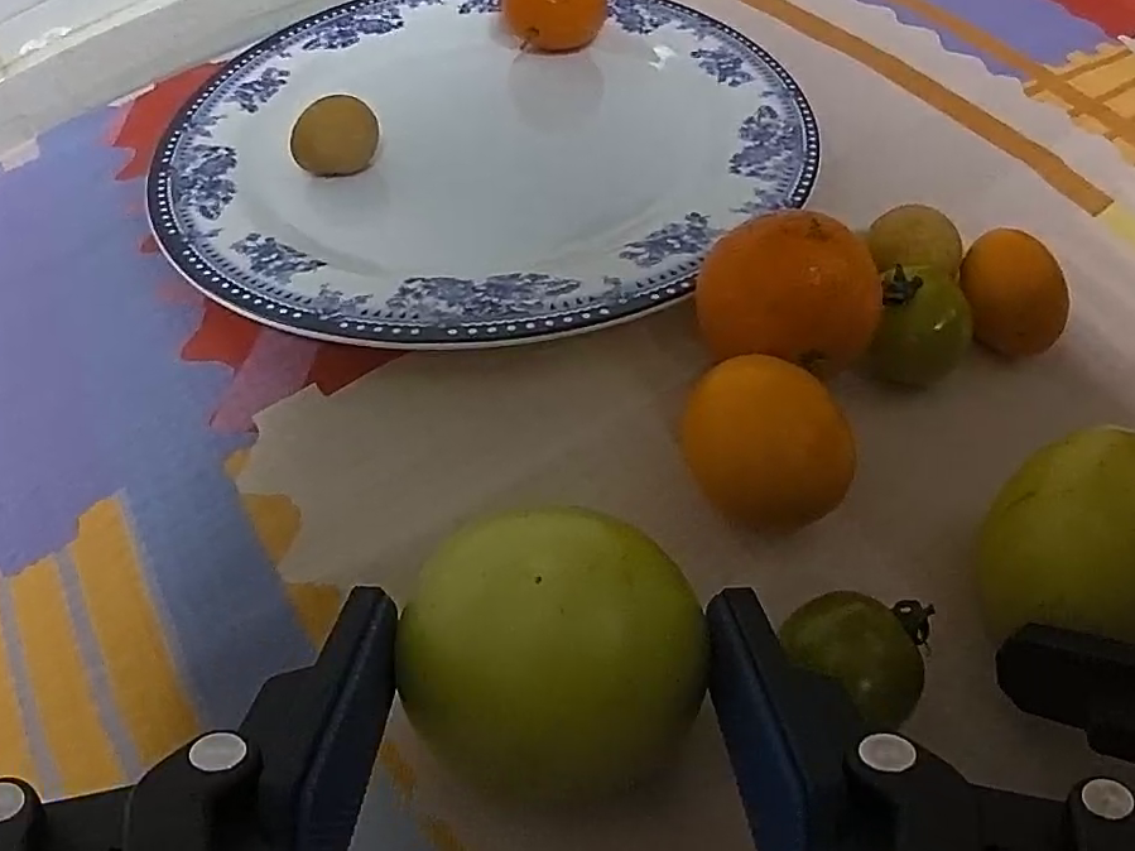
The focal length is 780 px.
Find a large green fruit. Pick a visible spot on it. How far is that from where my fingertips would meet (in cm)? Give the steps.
Where the fingertips would meet: pixel (548, 610), depth ≈ 13.1 cm
Large green fruit: pixel (553, 649), depth ≈ 10.0 cm
Forward = object depth - fingertip depth = 10.0 - 13.1 = -3.1 cm
Right of the fingertips ≈ 0.1 cm
Down from the fingertips ≈ -0.3 cm
Distance = sqrt(forward^2 + right^2 + down^2) = sqrt((-3.1)^2 + 0.1^2 + (-0.3)^2) = 3.1 cm
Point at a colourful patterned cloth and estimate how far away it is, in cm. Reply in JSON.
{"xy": [29, 359], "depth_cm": 19.2}
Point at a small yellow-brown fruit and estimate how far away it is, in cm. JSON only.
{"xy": [332, 134], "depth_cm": 22.1}
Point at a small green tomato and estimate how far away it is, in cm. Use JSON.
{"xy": [852, 652], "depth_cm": 11.7}
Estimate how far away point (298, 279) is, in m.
0.190
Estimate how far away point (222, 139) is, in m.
0.240
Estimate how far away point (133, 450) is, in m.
0.172
